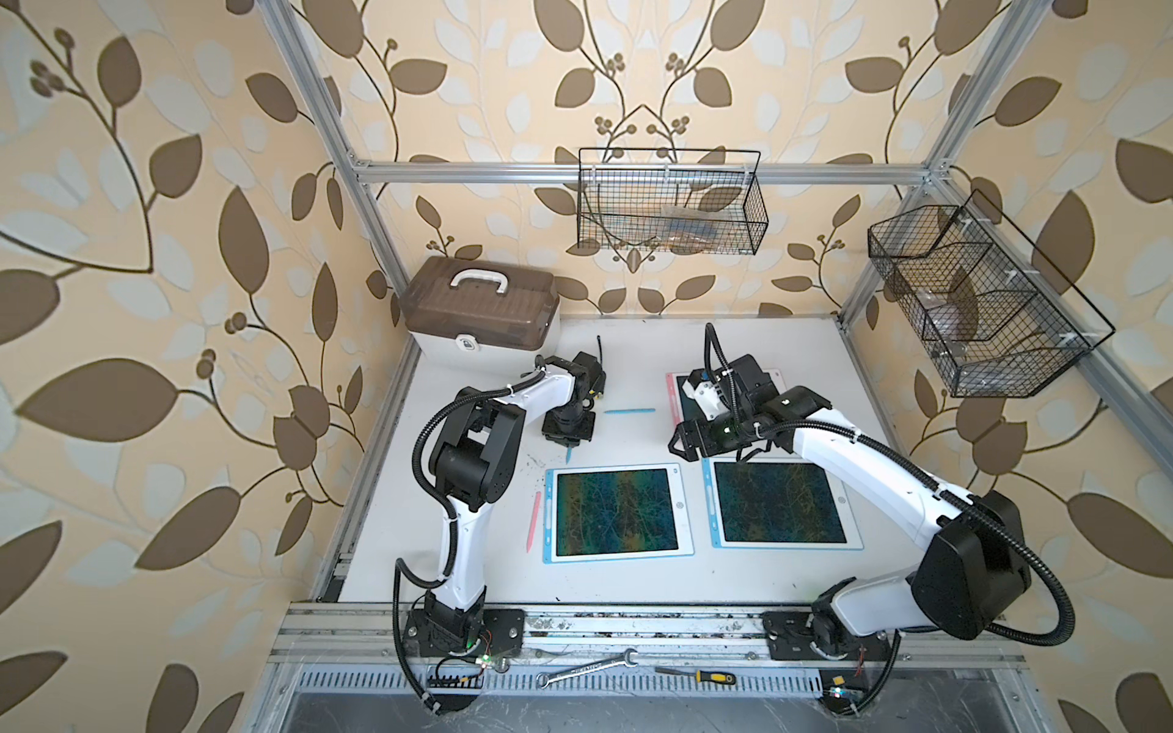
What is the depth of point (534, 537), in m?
0.872
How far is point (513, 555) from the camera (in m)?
0.873
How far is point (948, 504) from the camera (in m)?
0.444
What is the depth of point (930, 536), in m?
0.439
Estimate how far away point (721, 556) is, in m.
0.853
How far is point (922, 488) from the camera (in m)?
0.464
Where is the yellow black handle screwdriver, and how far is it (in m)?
(701, 676), 0.712 m
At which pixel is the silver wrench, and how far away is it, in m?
(590, 670), 0.723 m
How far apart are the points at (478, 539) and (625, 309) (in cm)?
78.2
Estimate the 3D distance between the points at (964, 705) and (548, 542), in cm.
71.1
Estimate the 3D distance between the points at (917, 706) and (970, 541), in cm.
48.6
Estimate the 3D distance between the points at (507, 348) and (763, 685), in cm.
77.0
